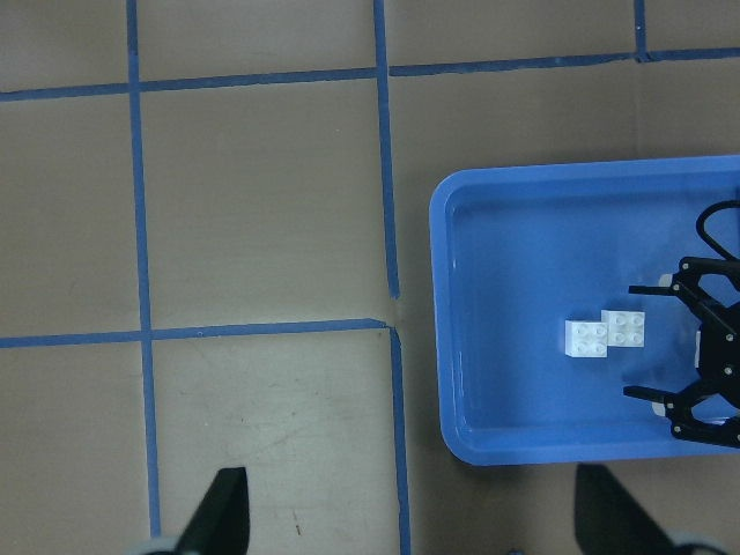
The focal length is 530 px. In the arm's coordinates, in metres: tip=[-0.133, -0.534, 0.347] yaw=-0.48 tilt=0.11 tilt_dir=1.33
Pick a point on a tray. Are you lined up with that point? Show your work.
Tray: at (540, 248)
Where the gripper would land: (396, 340)
Gap right in the image ≈ 0.137 m
Gap up in the image ≈ 0.087 m
Image right, in the arm's axes = (cos(yaw), sin(yaw)) = (cos(-0.48), sin(-0.48)) = (0.887, -0.462)
Image up, in the arm's axes = (-sin(yaw), cos(yaw)) = (0.462, 0.887)
Move = gap right · image right + gap up · image up = 0.137 · (0.887, -0.462) + 0.087 · (0.462, 0.887) = (0.162, 0.014) m
Target = tip + move = (-0.133, -0.534) + (0.162, 0.014) = (0.029, -0.520) m
Length of the move = √(0.162² + 0.014²) = 0.163 m
Lined up (within 0.02 m)? 0.163 ≥ 0.02, so no
